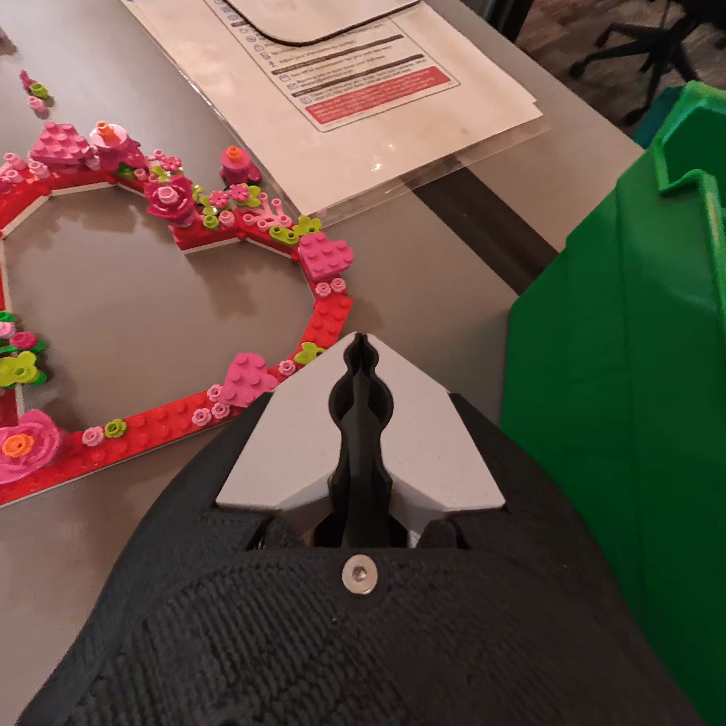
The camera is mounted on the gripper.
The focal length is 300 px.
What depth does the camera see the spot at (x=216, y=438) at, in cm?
8.0 cm.
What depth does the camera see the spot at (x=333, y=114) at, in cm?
20.5 cm.
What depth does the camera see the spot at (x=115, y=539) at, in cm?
12.1 cm.
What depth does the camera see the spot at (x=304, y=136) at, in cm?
19.5 cm.
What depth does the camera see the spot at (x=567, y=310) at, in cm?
11.9 cm.
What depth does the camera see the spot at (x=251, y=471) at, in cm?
7.2 cm.
